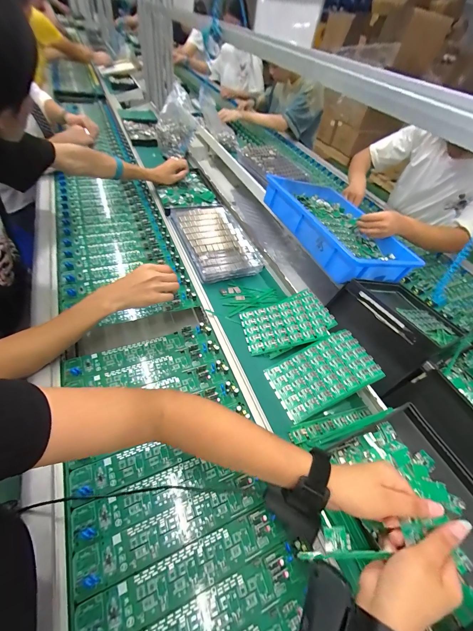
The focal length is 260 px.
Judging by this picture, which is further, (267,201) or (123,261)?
(267,201)

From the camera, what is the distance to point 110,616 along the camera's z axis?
296 millimetres

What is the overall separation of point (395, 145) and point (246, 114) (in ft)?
2.593

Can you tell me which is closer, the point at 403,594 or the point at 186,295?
the point at 403,594

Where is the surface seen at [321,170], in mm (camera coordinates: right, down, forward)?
(392, -672, 1218)

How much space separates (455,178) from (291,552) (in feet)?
3.558

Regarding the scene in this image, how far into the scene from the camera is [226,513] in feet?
1.210

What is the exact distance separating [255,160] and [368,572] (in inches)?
42.51

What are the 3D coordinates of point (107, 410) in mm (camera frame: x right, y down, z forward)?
(-132, 97, 270)

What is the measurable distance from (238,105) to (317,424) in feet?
6.187

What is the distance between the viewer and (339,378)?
47.8 centimetres

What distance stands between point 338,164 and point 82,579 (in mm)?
2765

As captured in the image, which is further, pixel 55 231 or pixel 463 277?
pixel 463 277

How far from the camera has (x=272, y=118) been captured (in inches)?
54.17

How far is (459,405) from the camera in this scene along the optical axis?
1.528 ft

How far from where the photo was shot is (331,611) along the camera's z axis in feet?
0.782

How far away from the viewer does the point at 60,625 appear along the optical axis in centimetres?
28.7

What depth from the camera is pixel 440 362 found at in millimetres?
538

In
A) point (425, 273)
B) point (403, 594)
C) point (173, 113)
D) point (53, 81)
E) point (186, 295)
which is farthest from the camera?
point (53, 81)

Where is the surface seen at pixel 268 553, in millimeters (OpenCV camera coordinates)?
(42, 314, 347)

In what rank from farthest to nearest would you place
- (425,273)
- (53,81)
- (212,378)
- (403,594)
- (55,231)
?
1. (53,81)
2. (425,273)
3. (55,231)
4. (212,378)
5. (403,594)

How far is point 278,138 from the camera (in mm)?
1492

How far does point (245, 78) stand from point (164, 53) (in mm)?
960
